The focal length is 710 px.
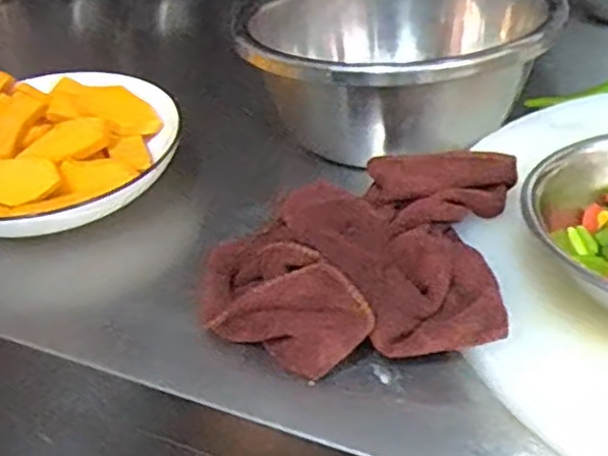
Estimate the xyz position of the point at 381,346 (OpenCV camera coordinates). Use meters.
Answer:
(0.034, 0.053, 0.314)

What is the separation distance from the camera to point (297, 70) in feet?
1.457

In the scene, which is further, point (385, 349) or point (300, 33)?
point (300, 33)

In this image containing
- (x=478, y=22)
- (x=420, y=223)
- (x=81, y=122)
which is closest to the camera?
(x=420, y=223)

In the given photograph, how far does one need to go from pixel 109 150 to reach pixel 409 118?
0.637 feet

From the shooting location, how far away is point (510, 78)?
0.453 metres

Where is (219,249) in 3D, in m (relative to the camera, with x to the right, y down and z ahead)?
(-0.047, 0.012, 0.390)

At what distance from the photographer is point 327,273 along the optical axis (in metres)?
0.321

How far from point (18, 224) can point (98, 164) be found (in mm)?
69

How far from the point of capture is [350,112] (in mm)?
464

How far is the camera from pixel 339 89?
0.448 meters

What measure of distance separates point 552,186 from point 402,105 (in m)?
0.129

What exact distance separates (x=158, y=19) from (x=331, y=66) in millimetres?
545

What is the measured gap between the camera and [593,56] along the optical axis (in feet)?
2.211

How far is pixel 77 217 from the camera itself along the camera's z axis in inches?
16.27

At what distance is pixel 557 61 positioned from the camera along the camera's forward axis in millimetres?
670

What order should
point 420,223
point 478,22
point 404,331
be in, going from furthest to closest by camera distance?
point 478,22
point 420,223
point 404,331

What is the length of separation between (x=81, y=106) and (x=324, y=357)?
0.285m

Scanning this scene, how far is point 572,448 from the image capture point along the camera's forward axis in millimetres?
285

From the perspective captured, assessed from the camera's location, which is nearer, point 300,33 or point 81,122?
point 81,122

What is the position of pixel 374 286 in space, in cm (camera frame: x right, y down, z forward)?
(3.2, 2.6, 32.0)

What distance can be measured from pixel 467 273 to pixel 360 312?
5.6 cm

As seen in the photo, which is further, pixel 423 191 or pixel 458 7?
pixel 458 7
